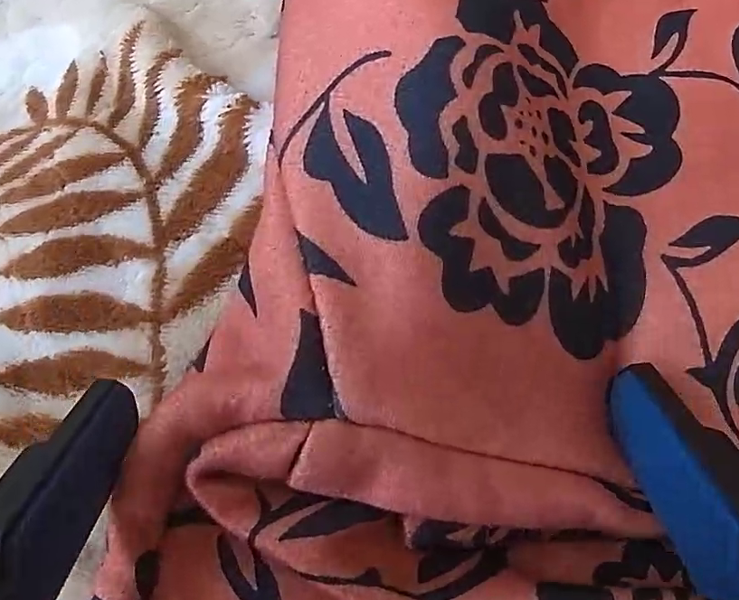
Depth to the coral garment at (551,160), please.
10.5 centimeters
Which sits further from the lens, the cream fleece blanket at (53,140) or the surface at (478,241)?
The cream fleece blanket at (53,140)
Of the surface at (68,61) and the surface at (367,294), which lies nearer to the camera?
The surface at (367,294)
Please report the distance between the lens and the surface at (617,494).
9.3 centimeters
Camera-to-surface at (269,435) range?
9.7 centimeters
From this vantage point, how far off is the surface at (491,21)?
10.8 centimeters
